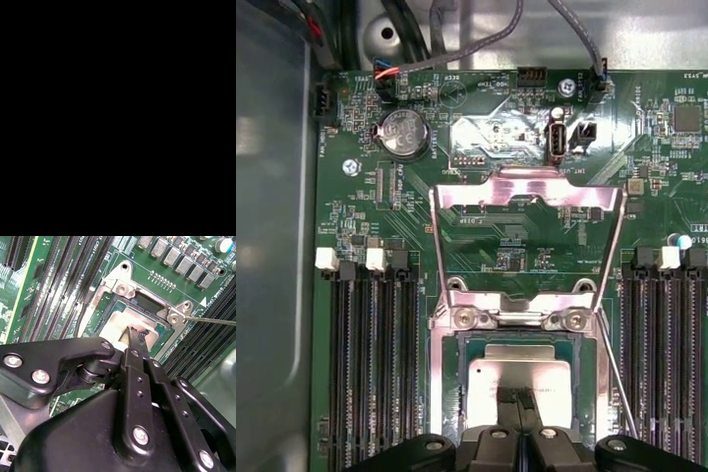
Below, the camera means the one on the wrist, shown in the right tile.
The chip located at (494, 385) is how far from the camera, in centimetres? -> That's 16 cm.
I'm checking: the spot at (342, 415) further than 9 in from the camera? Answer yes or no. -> no
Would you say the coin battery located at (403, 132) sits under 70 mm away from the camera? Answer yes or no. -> no
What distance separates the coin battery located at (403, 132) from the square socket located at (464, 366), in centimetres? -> Approximately 10 cm.
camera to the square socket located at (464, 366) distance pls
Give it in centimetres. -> Roughly 16 cm from the viewpoint.
